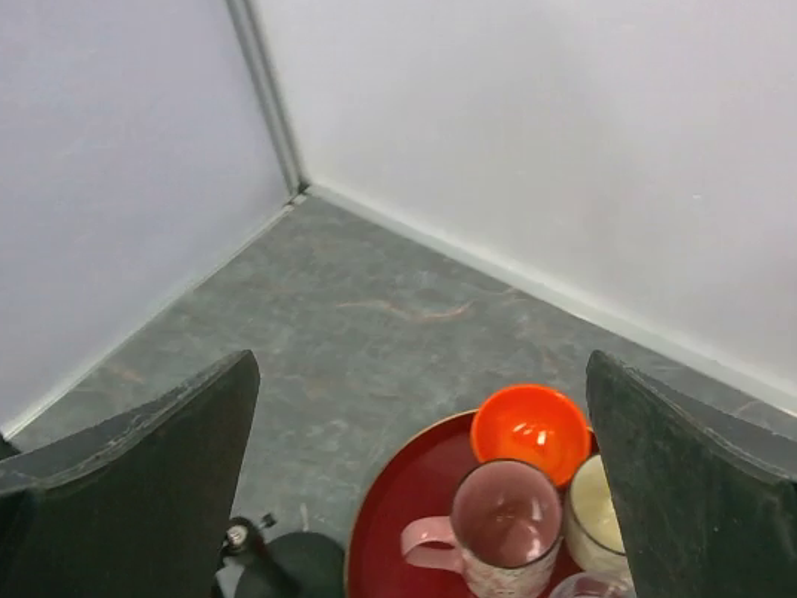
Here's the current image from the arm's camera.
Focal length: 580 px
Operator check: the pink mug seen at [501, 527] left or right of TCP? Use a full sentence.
To grasp the pink mug seen at [501, 527], the jaws have to slide right.
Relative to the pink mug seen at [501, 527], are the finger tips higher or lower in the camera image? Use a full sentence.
In the camera image, the finger tips appear higher than the pink mug seen at [501, 527].
